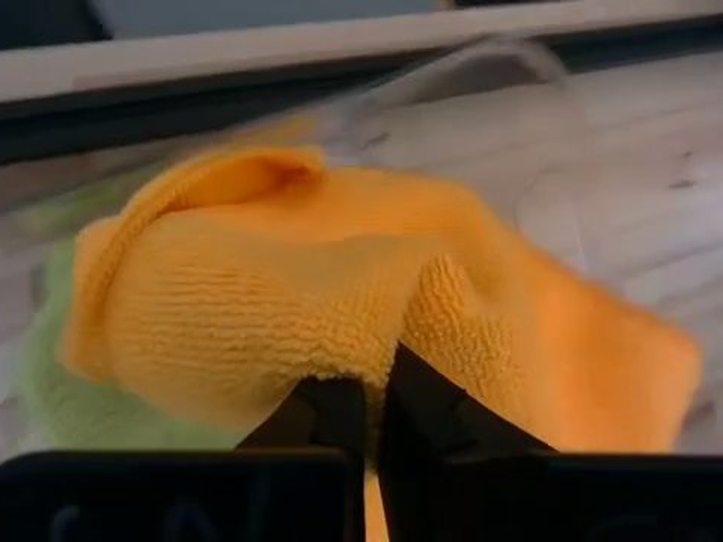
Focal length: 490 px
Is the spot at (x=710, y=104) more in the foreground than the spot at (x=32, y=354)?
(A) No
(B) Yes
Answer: A
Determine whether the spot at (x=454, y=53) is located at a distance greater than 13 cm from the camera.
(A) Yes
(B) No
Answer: A
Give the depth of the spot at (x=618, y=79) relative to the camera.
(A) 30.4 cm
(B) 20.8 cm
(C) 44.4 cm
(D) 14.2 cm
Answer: A
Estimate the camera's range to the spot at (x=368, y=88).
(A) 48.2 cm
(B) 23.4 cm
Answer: B
